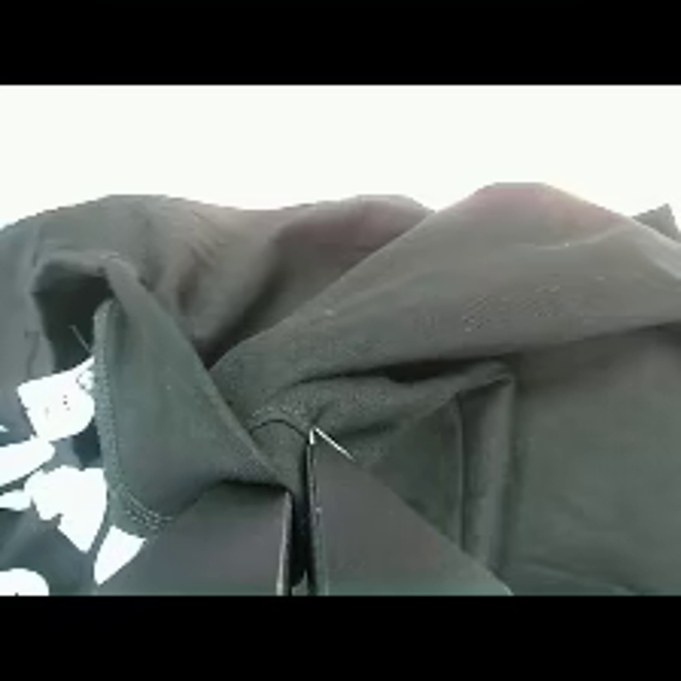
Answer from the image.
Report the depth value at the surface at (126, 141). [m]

0.429

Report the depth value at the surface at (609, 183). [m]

0.312

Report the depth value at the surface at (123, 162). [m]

0.430

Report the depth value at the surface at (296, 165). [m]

0.379

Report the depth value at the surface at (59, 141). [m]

0.444

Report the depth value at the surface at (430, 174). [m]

0.346

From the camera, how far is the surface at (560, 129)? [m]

0.320

